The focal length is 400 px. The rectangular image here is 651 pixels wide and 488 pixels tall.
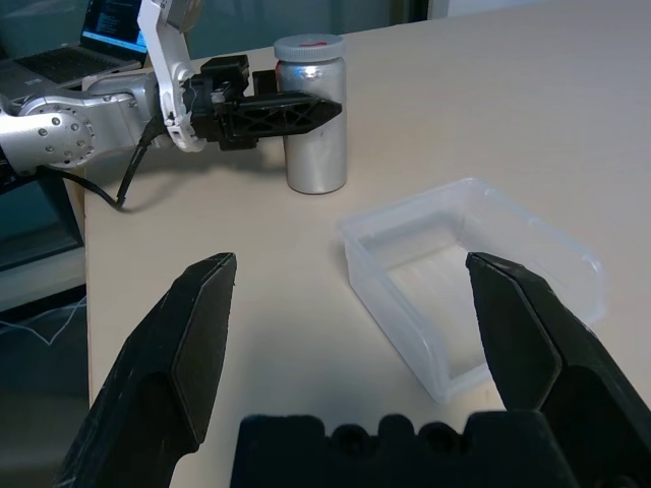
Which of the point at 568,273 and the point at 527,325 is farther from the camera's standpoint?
the point at 568,273

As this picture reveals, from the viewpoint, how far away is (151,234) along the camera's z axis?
325mm

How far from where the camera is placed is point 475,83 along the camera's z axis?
0.54 metres

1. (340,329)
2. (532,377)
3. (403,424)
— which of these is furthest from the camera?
(340,329)

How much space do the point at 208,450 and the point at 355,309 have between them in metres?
0.11

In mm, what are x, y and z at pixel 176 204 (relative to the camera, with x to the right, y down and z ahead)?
(-125, -35, 359)

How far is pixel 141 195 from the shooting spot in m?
0.38

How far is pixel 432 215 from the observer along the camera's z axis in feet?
0.88

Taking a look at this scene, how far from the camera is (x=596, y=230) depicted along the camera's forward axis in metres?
0.28

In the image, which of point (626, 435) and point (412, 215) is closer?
point (626, 435)

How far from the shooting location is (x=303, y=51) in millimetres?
281

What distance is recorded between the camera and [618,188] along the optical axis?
0.32m

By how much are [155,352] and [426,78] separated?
58.6 centimetres

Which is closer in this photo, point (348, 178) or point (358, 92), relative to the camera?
point (348, 178)

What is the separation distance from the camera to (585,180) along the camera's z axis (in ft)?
1.09

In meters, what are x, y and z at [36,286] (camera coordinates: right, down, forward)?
(-0.896, 0.136, 1.277)

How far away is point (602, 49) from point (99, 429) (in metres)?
0.81

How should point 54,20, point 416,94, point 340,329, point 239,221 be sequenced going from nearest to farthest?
point 340,329
point 239,221
point 416,94
point 54,20

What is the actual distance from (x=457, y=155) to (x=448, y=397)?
0.869 ft

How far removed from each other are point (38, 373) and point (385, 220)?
1.31 meters

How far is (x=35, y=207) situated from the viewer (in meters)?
1.37

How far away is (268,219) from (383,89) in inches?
12.44

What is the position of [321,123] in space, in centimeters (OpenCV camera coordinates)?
(0.3, -9.0, 30.1)
